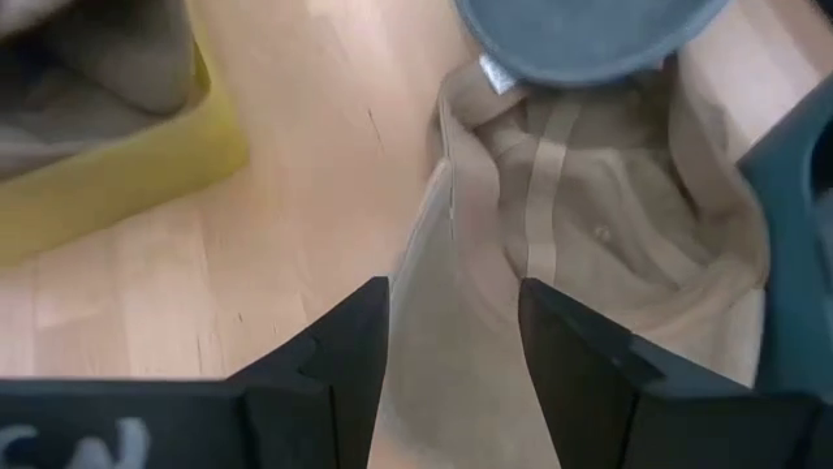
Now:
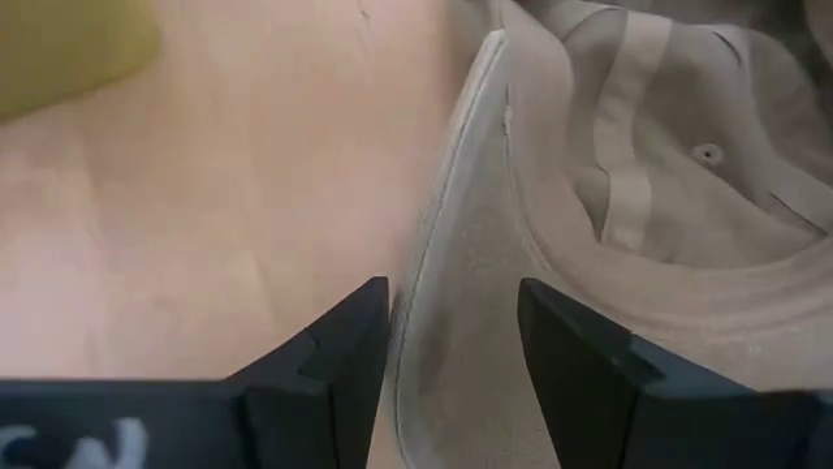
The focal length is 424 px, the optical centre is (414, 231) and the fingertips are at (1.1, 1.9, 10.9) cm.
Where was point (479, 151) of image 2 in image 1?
[431, 229]
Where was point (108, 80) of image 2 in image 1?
[214, 180]
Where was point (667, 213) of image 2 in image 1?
[567, 272]
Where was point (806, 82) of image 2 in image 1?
[671, 185]
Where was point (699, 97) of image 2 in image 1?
[589, 199]
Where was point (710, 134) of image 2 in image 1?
[599, 223]
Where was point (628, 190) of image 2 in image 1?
[540, 256]
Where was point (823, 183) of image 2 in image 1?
[682, 252]
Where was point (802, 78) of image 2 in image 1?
[668, 182]
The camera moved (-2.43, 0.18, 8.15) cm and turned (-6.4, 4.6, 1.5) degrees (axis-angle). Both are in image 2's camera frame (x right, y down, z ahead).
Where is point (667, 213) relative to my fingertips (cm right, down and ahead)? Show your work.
In image 1: (567, 272)
Lens distortion: small
Corrected for the turn = (567, 272) rotated by (6.4, -4.6, -1.5) degrees = (529, 221)
Shift in x = 529 - 667 = -138 px
Pixels from centre = 529 - 414 = 115 px
Depth = (focal length * move right - pixels from centre * move ahead) / shift = (424 * (-2.43) - 115 * 8.15) / (-138) = (-1030.32 - 937.25) / (-138) = -1967.57 / (-138) = 14.3 cm
Right of the camera = (x - centre x) * depth / focal length = (667 - 414) * 14.3 / 424 = 8.5 cm
Down from the camera = (y - centre y) * depth / focal length = (213 - 231) * 14.3 / 424 = -0.6 cm
Offset = (right, down, depth) - fingertips = (8.5, -0.6, 14.3) - (1.1, 1.9, 10.9) = (7.4, -2.5, 3.4) cm
Would closing now pinch that exact spot? no
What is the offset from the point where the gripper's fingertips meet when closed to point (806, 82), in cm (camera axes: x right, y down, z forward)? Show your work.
In image 1: (671, 185)
Lens distortion: small
Corrected for the turn = (671, 185) rotated by (6.4, -4.6, -1.5) degrees = (629, 133)
Shift in x = 629 - 806 = -177 px
Pixels from centre = 629 - 414 = 215 px
Depth = (focal length * move right - pixels from centre * move ahead) / shift = (424 * (-2.43) - 215 * 8.15) / (-177) = (-1030.32 - 1752.25) / (-177) = -2782.57 / (-177) = 15.7 cm
Right of the camera ≈ 14.7 cm
Down from the camera ≈ -5.6 cm
Offset = (right, down, depth) - fingertips = (14.7, -5.6, 15.7) - (1.1, 1.9, 10.9) = (13.6, -7.5, 4.8) cm
Would closing now pinch that exact spot? no
